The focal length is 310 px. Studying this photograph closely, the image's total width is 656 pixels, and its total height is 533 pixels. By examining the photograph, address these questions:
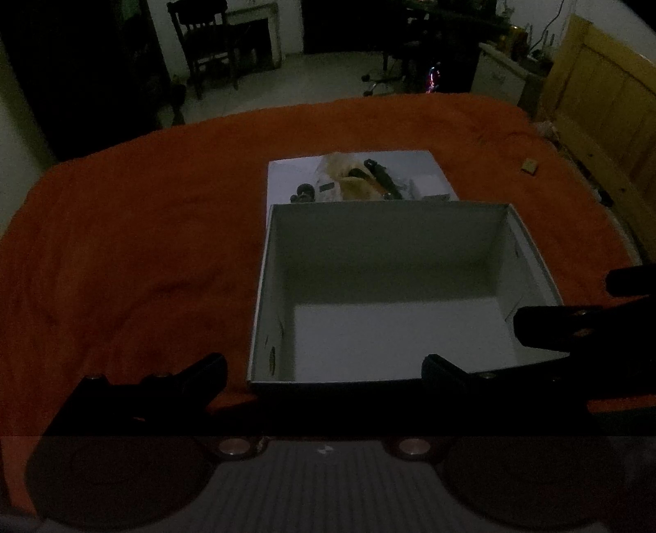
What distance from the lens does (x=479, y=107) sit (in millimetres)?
744

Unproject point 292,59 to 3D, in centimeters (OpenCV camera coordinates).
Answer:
(-35.1, -227.2, 244.1)

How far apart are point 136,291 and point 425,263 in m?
0.480

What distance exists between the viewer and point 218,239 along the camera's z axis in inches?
20.25

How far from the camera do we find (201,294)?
44.8 centimetres

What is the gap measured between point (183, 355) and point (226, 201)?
32.1cm

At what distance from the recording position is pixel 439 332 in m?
0.405

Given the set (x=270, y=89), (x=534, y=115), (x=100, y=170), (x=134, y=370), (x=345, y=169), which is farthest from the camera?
(x=270, y=89)

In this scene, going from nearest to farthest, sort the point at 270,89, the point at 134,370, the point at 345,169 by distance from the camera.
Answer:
the point at 134,370 < the point at 345,169 < the point at 270,89

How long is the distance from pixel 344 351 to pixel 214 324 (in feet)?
0.618

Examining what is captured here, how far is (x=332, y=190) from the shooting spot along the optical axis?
506 mm

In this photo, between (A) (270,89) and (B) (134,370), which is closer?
(B) (134,370)

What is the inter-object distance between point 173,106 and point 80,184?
1.334 metres

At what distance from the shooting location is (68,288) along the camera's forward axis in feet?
1.460

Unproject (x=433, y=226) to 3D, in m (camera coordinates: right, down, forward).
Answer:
(0.151, -0.084, 0.409)

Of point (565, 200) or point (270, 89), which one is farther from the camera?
point (270, 89)

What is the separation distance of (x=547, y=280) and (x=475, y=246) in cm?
15.8

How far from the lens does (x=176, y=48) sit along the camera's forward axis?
182.0cm

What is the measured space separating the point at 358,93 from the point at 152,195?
1.831m

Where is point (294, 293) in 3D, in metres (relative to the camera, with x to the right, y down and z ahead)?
(-0.048, 0.012, 0.449)

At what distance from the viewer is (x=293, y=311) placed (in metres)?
0.434

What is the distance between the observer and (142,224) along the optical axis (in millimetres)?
523
